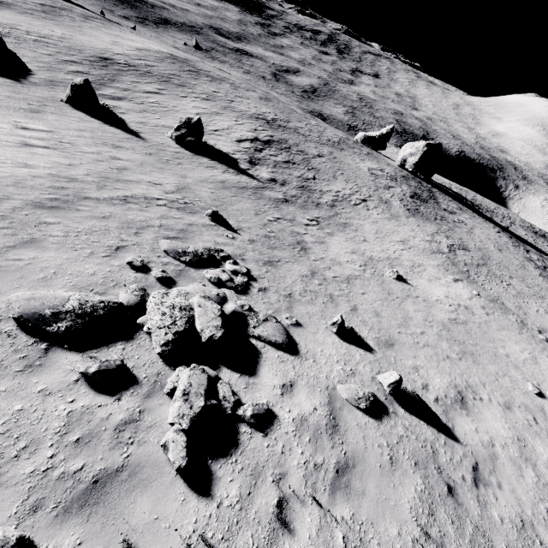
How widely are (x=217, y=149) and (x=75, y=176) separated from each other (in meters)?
15.0

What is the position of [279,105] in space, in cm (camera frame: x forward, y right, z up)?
(4938, 100, 3032)

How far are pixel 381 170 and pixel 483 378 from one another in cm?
3658

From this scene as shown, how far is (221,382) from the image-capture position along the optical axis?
19.4 feet

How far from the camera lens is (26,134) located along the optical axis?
1484 cm

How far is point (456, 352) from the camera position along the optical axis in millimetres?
11539

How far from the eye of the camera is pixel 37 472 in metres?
3.80

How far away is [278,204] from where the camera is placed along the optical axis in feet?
65.8

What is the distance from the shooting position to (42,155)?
43.0 feet

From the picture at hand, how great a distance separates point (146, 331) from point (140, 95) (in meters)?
33.1

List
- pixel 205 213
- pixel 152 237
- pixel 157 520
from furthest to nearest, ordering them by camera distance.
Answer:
1. pixel 205 213
2. pixel 152 237
3. pixel 157 520

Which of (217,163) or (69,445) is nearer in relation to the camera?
(69,445)

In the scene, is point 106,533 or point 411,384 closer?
point 106,533

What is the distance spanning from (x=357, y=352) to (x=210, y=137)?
25.4 metres

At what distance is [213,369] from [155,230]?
6898mm

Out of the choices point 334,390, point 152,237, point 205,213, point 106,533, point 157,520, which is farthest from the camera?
point 205,213

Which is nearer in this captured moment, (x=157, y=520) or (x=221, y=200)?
(x=157, y=520)

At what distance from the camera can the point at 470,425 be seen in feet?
26.6

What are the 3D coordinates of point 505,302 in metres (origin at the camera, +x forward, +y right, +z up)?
(18.98, 16.05, -1.99)

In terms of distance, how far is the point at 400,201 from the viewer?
105 ft

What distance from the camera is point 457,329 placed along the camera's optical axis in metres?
13.5

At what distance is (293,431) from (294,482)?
3.05ft

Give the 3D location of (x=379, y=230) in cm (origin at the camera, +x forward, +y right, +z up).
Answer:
(2317, 894, 366)
